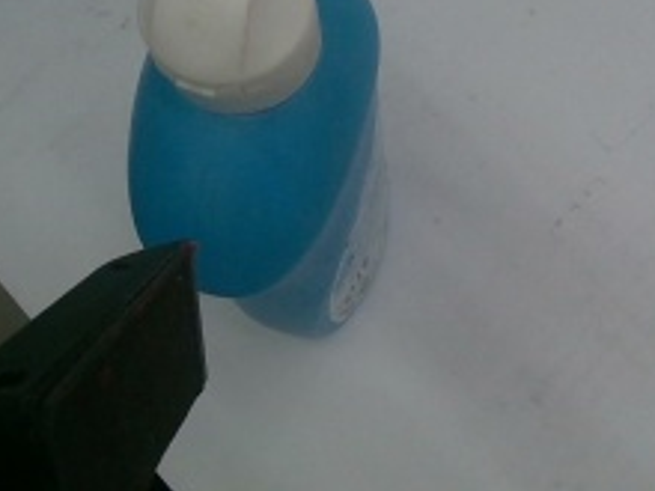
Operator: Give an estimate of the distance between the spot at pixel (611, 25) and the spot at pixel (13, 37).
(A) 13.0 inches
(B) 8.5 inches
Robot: A
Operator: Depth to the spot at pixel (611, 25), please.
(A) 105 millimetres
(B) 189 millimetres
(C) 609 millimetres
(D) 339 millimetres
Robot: D
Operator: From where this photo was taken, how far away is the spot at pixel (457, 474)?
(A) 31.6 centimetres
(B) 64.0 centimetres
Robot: A
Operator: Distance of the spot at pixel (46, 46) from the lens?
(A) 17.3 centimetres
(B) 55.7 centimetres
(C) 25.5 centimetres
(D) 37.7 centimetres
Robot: D
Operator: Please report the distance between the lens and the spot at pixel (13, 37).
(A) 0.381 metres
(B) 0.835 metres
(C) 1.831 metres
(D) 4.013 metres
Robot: A
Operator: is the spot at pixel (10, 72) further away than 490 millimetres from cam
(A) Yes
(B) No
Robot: B
